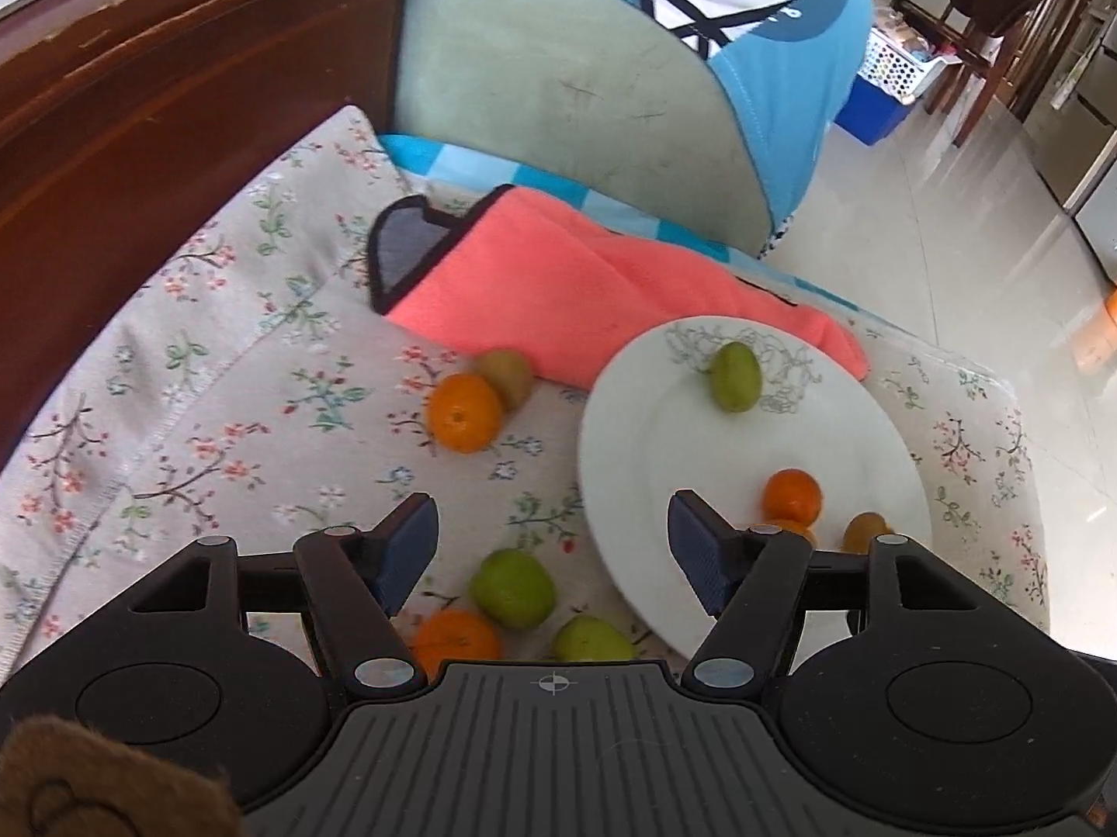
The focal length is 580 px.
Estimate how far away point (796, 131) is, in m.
0.338
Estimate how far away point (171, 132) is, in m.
0.212
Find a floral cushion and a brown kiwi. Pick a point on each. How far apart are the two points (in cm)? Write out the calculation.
Floral cushion: pixel (191, 388), depth: about 24.0 cm
Brown kiwi: pixel (506, 373), depth: about 26.2 cm
Offset across the image: about 15.3 cm
Depth offset = 26.2 - 24.0 = 2.2 cm
Distance = sqrt(offset across the image^2 + depth offset^2) = sqrt(15.3^2 + 2.2^2) = 15.5 cm
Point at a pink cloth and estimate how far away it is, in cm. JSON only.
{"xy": [594, 287], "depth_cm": 30.3}
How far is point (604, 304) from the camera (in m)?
0.300
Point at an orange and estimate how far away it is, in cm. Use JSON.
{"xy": [464, 411], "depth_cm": 24.1}
